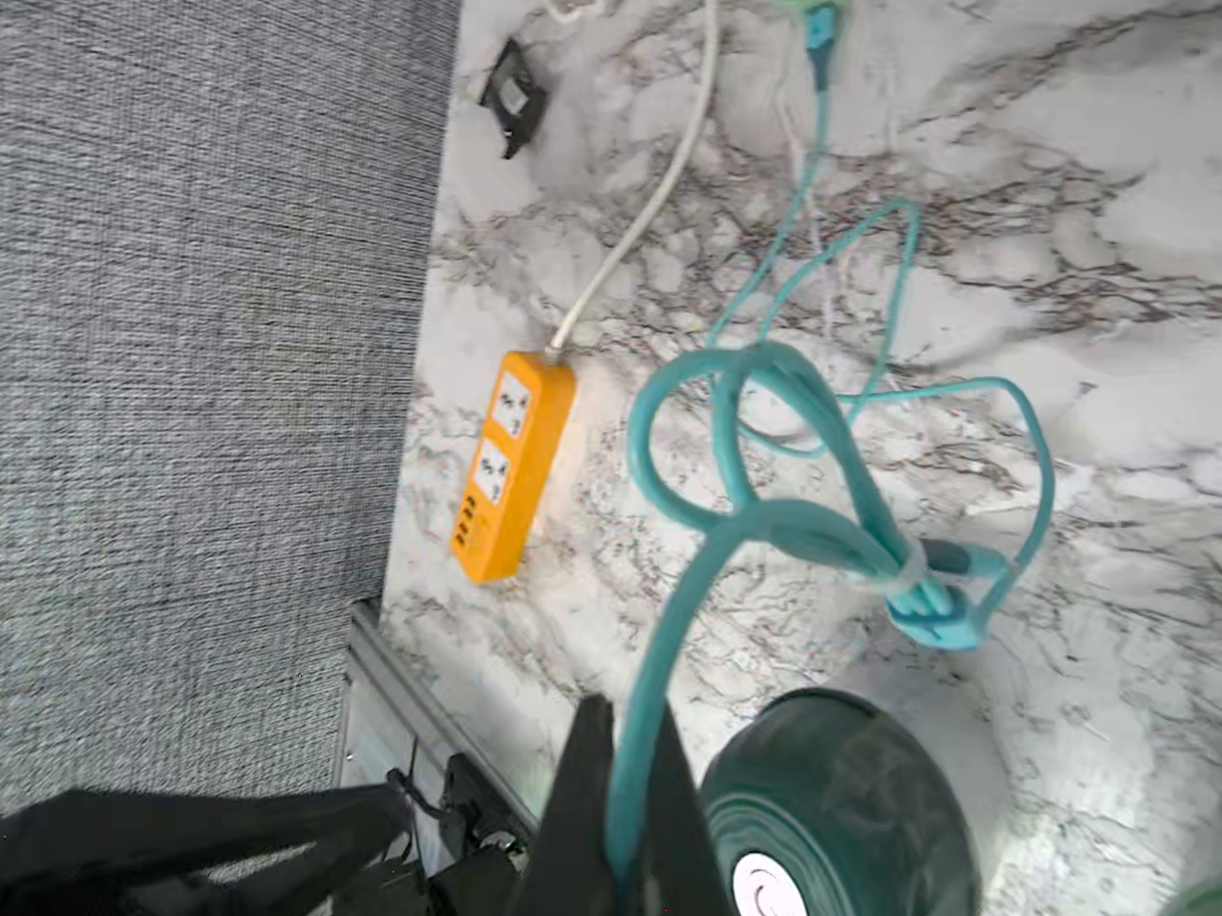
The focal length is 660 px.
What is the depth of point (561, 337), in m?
0.459
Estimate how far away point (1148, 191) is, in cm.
23.7
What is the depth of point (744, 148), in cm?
36.6
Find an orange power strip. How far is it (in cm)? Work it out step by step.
Pixel: (532, 395)
Endpoints: (473, 580), (544, 361)
Span in the image = sqrt((544 - 473)^2 + (580 - 361)^2) = 230 px
Real span ≈ 16.4 cm
Depth = focal length * real span / span in the image = 660 * 16.4 / 230 = 47.1 cm
